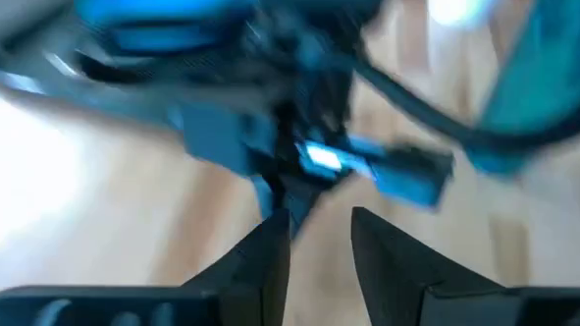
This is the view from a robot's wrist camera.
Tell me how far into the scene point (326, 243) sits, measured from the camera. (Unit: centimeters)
Around 26.2 cm.
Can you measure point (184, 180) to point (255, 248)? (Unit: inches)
9.7 in
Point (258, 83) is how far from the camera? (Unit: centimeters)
That's 13.2 cm.
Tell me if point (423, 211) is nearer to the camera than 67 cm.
yes
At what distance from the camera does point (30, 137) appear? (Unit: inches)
Close to 13.2 in.
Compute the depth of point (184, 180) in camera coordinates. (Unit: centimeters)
30.1 cm.
